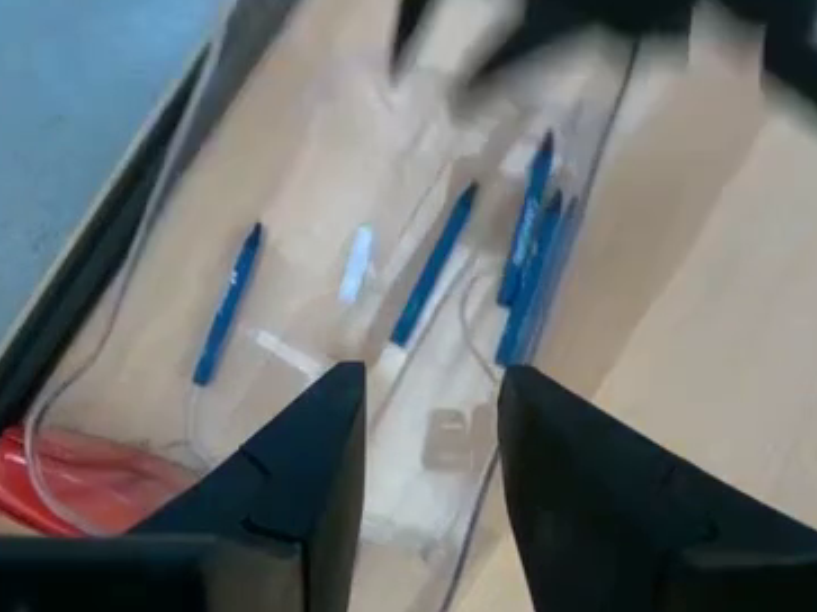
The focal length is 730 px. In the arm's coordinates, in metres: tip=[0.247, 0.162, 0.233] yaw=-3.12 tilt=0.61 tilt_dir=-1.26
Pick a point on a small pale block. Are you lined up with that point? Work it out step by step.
Small pale block: at (444, 435)
Where the gripper would land if lowered vertically: (495, 430)
Offset right in the image ≈ -0.024 m
Offset up in the image ≈ -0.002 m
Image right, in the arm's axes = (cos(yaw), sin(yaw)) = (cos(-3.12), sin(-3.12)) = (-1.000, -0.022)
Image up, in the arm's axes = (-sin(yaw), cos(yaw)) = (0.022, -1.000)
Move = offset right × image right + offset up × image up = -0.024 × (-1.000, -0.022) + (-0.002) × (0.022, -1.000) = (0.024, 0.003) m
Goal = tip + move = (0.247, 0.162) + (0.024, 0.003) = (0.271, 0.165) m
Length of the move = √(0.024² + 0.003²) = 0.024 m
Lined up (within 0.02 m)? 0.024 ≥ 0.02, so no
